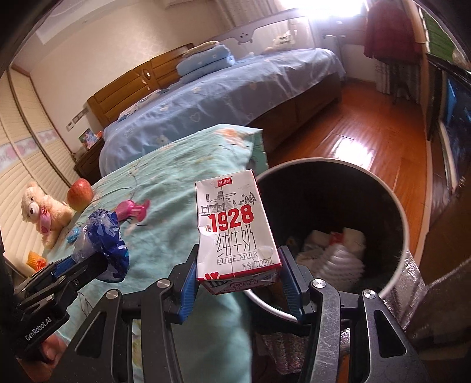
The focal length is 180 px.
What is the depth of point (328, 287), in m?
0.072
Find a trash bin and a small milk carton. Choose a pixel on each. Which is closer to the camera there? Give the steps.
Trash bin: pixel (306, 194), depth ≈ 26.3 cm
Small milk carton: pixel (238, 254), depth ≈ 9.7 cm
Compare the depths: 9.7 < 26.3
Answer: small milk carton
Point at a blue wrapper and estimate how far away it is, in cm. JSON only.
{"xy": [102, 234], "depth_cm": 11.5}
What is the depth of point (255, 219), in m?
0.110
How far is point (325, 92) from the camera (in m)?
1.065
